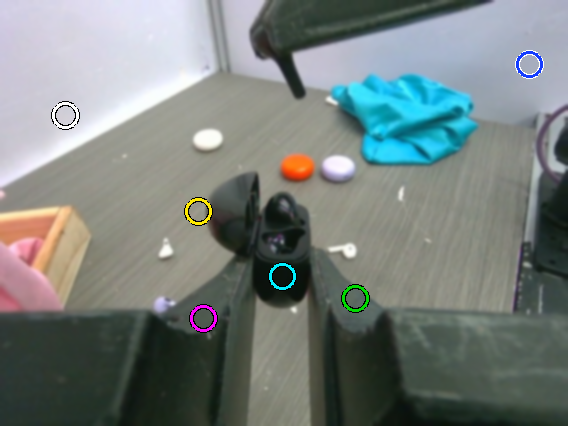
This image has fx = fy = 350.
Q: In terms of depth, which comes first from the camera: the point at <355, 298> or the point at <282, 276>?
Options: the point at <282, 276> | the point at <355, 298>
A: the point at <355, 298>
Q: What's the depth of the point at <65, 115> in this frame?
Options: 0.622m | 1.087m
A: 0.622m
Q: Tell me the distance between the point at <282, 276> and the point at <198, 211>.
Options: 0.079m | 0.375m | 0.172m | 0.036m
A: 0.375m
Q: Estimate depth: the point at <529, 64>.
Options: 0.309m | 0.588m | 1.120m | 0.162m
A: 0.588m
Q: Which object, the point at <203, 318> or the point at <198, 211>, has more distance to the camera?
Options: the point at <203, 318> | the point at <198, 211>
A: the point at <198, 211>
